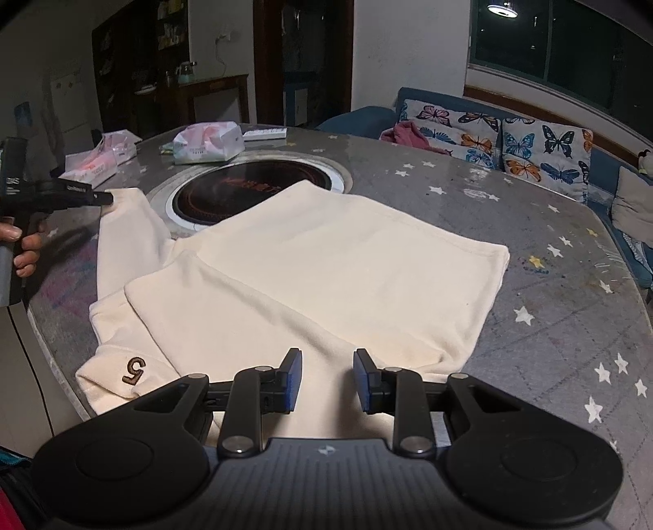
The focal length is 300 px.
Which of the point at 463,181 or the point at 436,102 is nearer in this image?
the point at 463,181

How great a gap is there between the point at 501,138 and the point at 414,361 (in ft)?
5.852

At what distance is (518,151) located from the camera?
135.9 centimetres

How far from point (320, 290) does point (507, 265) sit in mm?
183

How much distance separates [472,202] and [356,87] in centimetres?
187.8

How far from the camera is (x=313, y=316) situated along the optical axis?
22.0cm

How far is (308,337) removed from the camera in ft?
0.628

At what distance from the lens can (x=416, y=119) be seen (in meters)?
1.541

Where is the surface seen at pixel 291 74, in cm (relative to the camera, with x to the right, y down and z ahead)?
(-38.1, -216.2, 260.7)

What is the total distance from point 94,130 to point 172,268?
4.430 meters

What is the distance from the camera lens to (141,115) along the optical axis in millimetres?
2034

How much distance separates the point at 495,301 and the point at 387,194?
21.5cm

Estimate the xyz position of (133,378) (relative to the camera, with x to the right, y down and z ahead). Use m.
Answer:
(-0.128, 0.063, 0.162)

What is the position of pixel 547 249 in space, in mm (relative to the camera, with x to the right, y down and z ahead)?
(277, -40, 307)

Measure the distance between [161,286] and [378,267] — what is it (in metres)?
0.188

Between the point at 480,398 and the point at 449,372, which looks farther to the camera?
the point at 449,372

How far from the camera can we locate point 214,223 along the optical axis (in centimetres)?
33.7

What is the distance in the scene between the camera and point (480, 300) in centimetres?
22.5

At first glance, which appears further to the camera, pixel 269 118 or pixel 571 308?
pixel 269 118

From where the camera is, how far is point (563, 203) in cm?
43.1

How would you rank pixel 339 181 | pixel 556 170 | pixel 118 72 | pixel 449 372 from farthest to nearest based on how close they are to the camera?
pixel 118 72
pixel 556 170
pixel 339 181
pixel 449 372

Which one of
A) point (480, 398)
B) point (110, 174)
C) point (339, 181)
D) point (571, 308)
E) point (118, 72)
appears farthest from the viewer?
point (118, 72)

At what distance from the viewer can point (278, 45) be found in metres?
1.968
